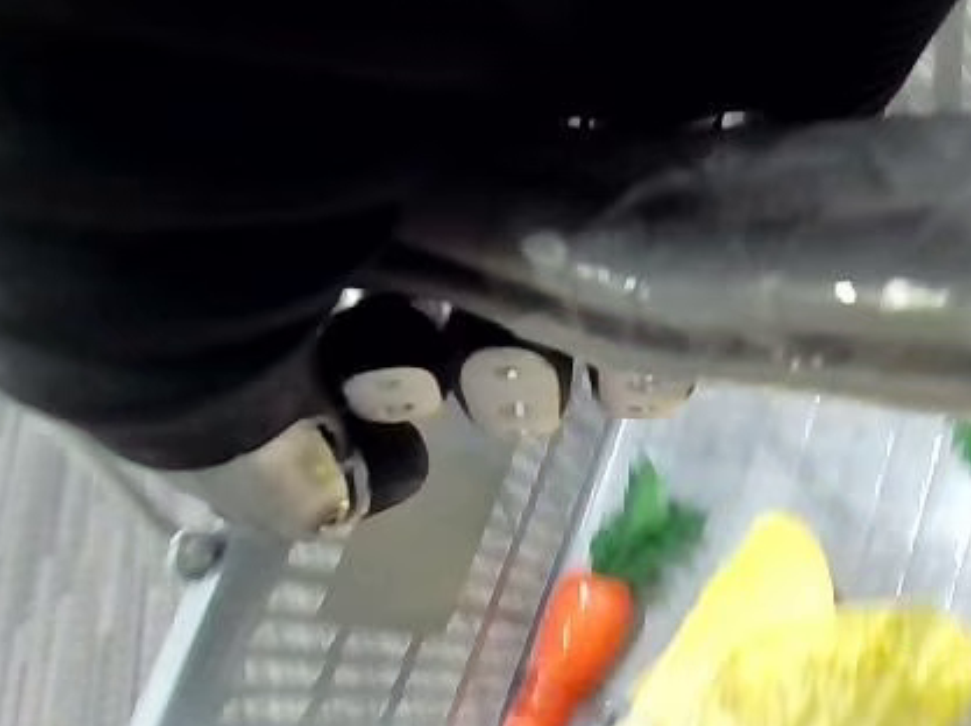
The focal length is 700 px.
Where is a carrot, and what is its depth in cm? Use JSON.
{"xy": [564, 662], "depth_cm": 32.5}
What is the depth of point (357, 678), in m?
0.285
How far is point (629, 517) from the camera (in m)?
0.352
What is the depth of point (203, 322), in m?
0.064
